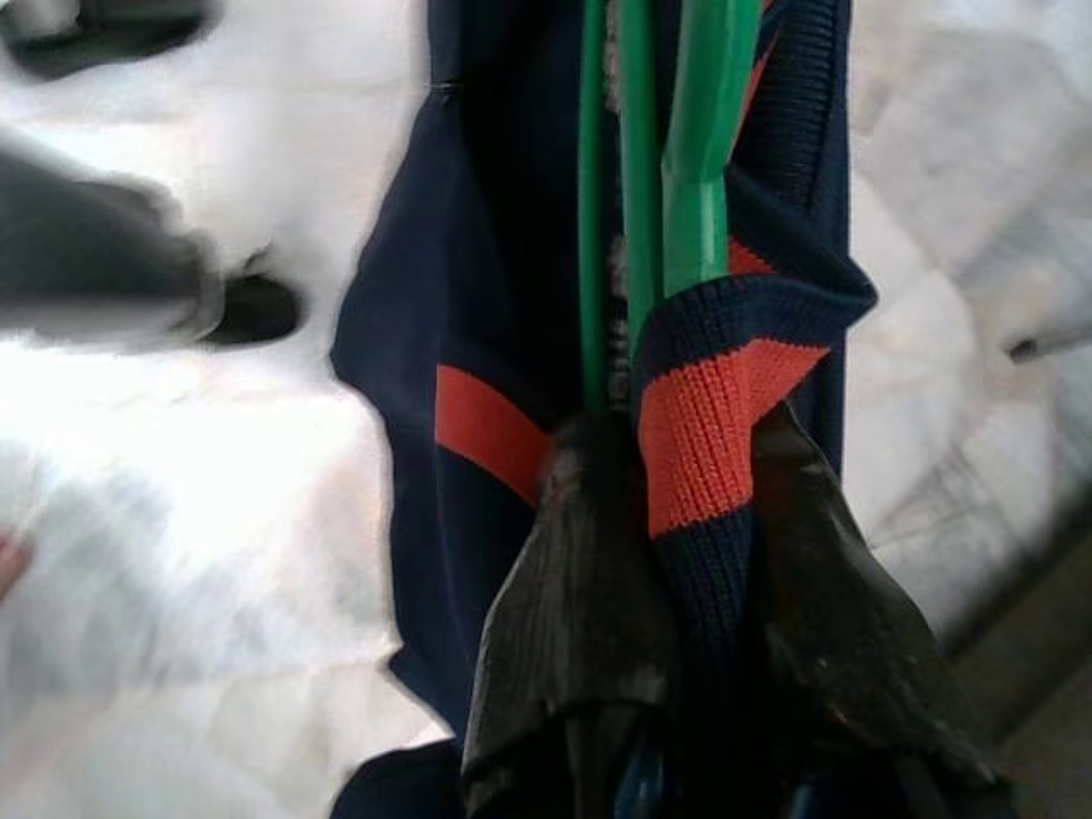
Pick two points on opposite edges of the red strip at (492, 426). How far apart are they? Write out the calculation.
True size ≈ 1.1 cm
Edge pixels: (470, 461), (510, 401)
Size in pixels = sqrt((510 - 470)^2 + (461 - 401)^2) = 72 px
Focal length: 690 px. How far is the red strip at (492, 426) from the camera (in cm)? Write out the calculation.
Depth = focal length * true size / size in pixels = 690 * 1.1 / 72 = 10.5 cm
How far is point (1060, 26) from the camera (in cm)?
90.4
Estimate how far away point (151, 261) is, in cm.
32.1
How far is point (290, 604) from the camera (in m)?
0.758
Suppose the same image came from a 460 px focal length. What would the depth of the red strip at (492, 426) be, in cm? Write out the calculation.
Depth = focal length * true size / size in pixels = 460 * 1.1 / 72 = 7.0 cm
